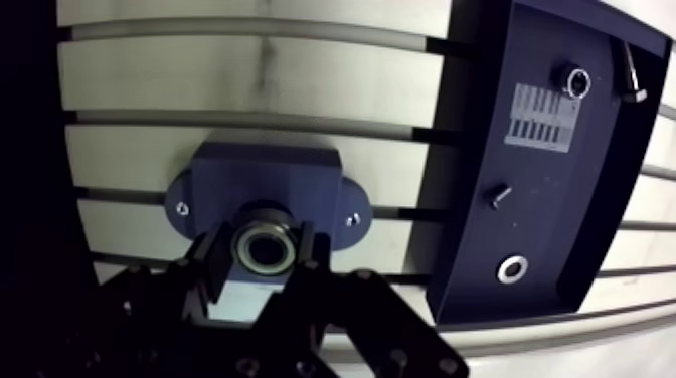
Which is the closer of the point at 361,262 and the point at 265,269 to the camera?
the point at 265,269

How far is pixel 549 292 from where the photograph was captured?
259 mm

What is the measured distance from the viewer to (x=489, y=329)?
288 millimetres

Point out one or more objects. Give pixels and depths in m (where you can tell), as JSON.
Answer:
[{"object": "white barcode sticker", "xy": [545, 114], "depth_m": 0.197}, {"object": "dark rimmed tray", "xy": [543, 201], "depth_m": 0.225}, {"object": "metal ring", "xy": [511, 268]}, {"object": "small screw", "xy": [498, 194], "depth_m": 0.213}]

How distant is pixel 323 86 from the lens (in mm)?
191

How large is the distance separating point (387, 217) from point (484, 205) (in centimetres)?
6.0

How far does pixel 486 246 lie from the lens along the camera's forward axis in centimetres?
23.8

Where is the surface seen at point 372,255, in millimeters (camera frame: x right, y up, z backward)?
(24, -36, -241)

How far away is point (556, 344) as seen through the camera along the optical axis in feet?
0.990

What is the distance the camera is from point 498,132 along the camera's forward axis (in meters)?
0.201

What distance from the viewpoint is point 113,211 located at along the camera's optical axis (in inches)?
8.49

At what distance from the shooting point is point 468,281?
25.0 cm

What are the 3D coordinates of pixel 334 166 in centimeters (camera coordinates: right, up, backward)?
(0.0, 1.6, -18.8)

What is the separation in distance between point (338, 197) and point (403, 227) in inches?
2.39

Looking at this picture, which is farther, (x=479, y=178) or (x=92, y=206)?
(x=92, y=206)

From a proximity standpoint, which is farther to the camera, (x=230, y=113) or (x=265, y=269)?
(x=230, y=113)

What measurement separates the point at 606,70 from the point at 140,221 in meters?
0.306

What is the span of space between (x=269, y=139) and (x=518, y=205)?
0.158 m
